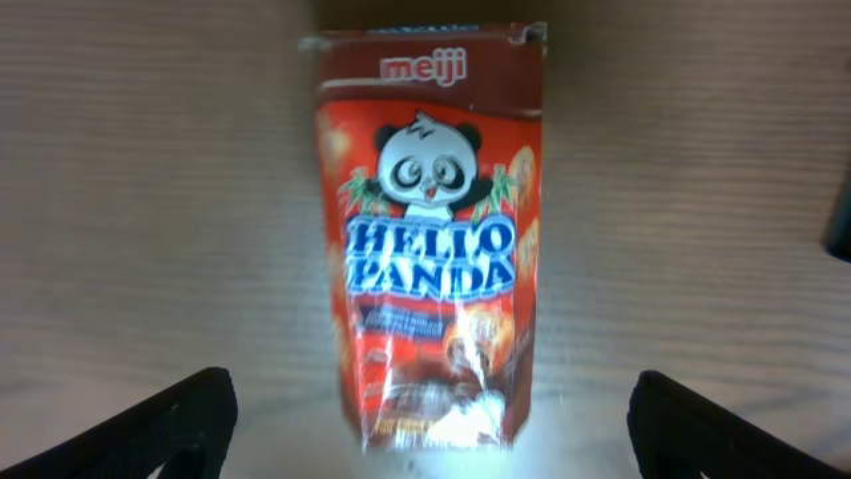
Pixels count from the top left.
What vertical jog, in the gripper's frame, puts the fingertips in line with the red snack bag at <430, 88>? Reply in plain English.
The gripper should go 0.056 m up.
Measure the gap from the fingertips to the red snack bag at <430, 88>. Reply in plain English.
Roughly 0.082 m.
